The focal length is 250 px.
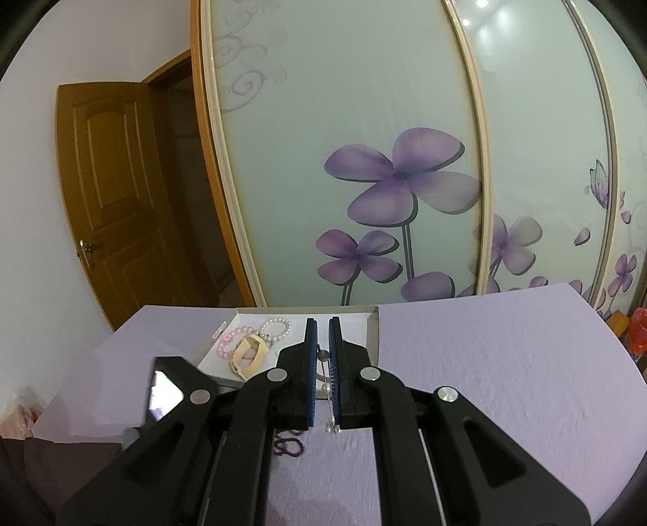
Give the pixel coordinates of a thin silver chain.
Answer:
(324,366)

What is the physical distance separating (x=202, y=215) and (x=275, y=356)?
2.078 meters

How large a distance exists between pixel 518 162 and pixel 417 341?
700 mm

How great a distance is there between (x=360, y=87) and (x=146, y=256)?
61.75 inches

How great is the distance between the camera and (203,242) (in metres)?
2.079

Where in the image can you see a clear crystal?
(335, 427)

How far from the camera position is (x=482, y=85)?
49.7cm

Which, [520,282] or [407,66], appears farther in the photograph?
[520,282]

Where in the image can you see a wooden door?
(109, 194)

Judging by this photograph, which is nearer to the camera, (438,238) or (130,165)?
(438,238)

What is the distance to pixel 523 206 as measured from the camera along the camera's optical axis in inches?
25.29

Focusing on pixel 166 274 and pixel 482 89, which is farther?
pixel 166 274

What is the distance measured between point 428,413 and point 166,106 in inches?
91.69

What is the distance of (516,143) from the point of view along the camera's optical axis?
0.555 metres

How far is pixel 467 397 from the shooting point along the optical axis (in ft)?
0.811

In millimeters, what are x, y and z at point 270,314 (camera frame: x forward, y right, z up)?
(492, -107, -105)

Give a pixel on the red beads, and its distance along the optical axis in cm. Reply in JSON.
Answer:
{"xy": [289, 444], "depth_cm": 23.8}

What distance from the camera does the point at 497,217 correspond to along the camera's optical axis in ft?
2.242

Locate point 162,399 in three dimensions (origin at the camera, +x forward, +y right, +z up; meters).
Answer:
(0.146, -0.128, -0.109)

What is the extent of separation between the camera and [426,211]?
2.307 ft

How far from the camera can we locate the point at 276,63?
576mm

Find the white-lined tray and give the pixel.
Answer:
(373,331)
